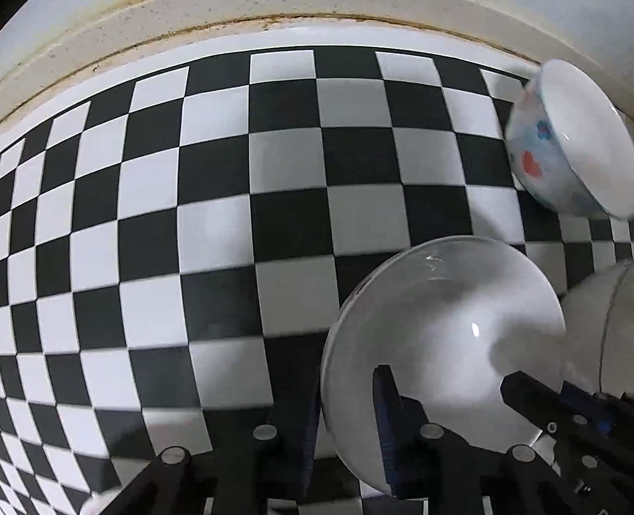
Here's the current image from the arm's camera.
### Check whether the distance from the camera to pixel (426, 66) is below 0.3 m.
yes

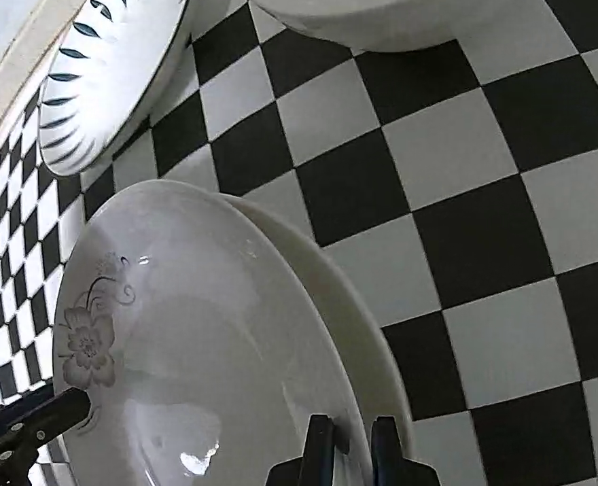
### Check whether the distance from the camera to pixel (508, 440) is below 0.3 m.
yes

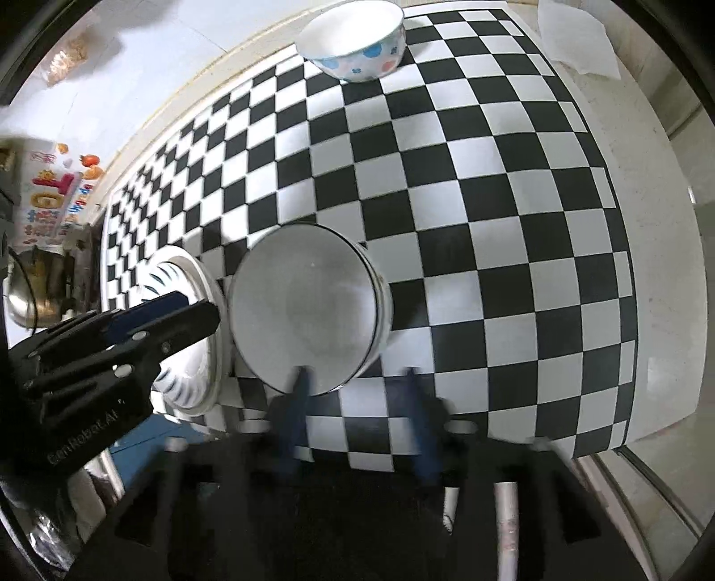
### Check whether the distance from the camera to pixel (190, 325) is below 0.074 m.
no

